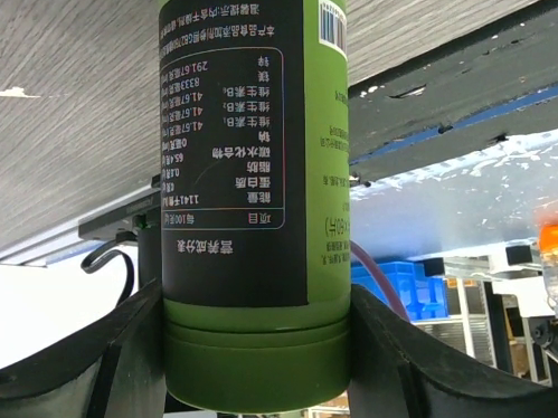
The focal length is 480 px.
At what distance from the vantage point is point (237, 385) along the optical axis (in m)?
0.10

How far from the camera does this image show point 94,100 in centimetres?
20.2

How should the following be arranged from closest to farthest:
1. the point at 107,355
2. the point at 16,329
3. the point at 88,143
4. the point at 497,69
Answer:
the point at 107,355
the point at 497,69
the point at 88,143
the point at 16,329

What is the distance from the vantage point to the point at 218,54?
0.11 metres

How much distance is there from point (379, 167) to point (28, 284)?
0.46 meters

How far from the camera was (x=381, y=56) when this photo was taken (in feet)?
0.61

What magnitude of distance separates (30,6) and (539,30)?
0.17 meters

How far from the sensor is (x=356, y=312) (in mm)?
110

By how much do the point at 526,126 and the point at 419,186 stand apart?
0.332 ft

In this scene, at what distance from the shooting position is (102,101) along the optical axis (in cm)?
20.4

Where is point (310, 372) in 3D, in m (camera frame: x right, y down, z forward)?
(0.007, 0.035, 0.103)

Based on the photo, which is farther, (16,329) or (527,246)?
(527,246)

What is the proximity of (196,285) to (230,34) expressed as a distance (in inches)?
2.19

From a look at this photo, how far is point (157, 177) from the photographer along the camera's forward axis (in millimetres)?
303

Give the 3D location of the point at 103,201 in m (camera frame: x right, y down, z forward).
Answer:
(-0.129, -0.005, 0.350)

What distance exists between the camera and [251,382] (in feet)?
0.33

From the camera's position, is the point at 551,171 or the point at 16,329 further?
the point at 16,329

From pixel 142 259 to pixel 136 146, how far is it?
4.03 inches

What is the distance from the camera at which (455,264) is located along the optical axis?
73.4 centimetres

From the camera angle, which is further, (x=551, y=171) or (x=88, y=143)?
(x=551, y=171)

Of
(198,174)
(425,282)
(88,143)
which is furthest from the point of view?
(425,282)

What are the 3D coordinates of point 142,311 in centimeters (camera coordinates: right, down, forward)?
(-3.0, 2.3, 10.5)
